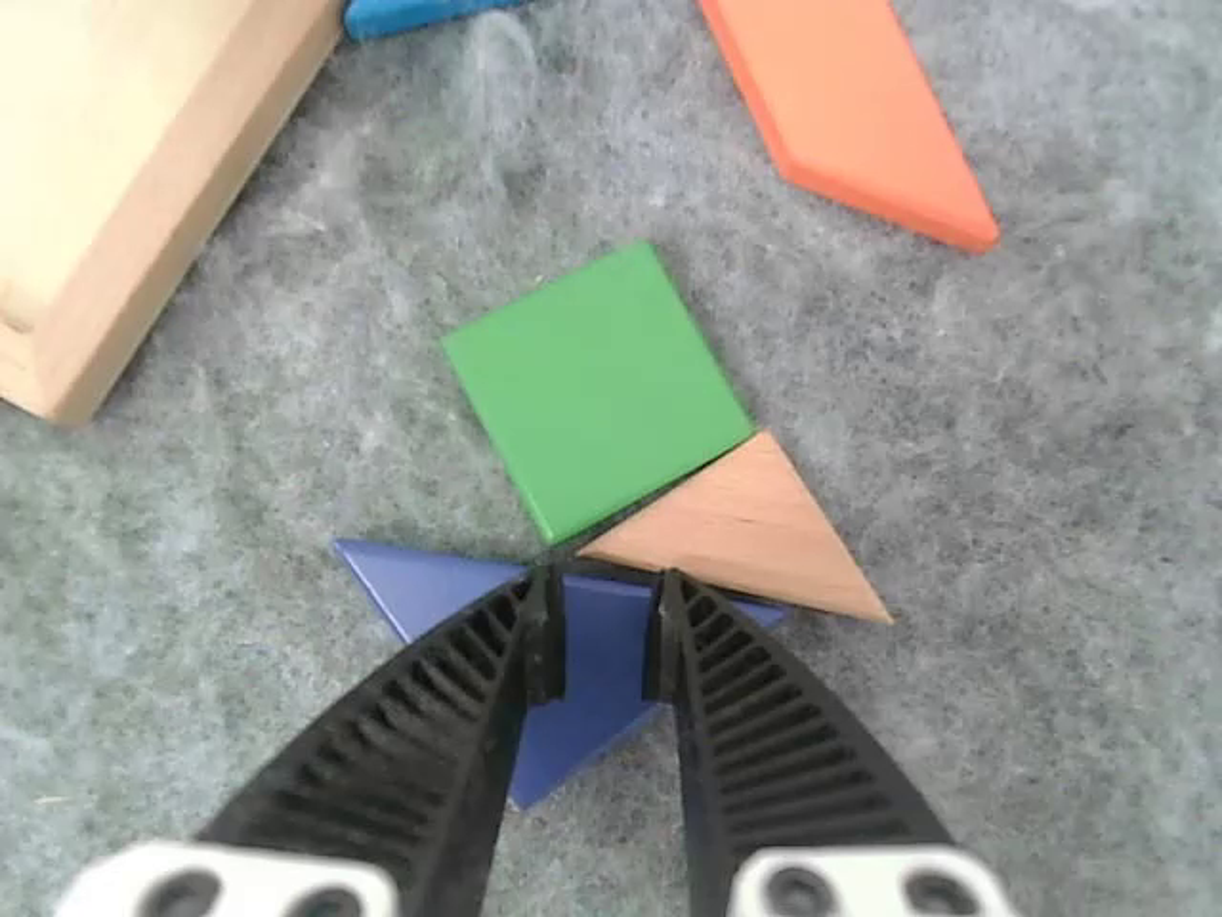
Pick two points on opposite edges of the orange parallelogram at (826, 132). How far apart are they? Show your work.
Actual span ≈ 2.7 cm
Edges: (772, 159), (926, 84)
Span in pixels = √((926 − 772)² + (159 − 84)²) = 171 px
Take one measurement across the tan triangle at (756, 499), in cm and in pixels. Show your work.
Actual span ≈ 2.4 cm
Edges: (736, 589), (771, 436)
Span in pixels = √((771 − 736)² + (589 − 436)²) = 157 px
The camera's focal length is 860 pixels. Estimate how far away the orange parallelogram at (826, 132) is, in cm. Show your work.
Distance from the camera = focal length × actual span ÷ span in pixels = 860 × 2.7 ÷ 171 = 13.6 cm
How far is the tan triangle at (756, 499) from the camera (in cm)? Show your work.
Distance from the camera = focal length × actual span ÷ span in pixels = 860 × 2.4 ÷ 157 = 13.1 cm
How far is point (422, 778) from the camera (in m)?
0.087
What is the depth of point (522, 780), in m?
0.127
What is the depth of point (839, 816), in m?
0.083
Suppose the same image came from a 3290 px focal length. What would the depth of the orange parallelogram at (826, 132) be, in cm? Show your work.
Distance from the camera = focal length × actual span ÷ span in pixels = 3290 × 2.7 ÷ 171 = 51.9 cm
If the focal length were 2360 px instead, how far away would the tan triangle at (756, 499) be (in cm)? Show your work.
Distance from the camera = focal length × actual span ÷ span in pixels = 2360 × 2.4 ÷ 157 = 36.1 cm
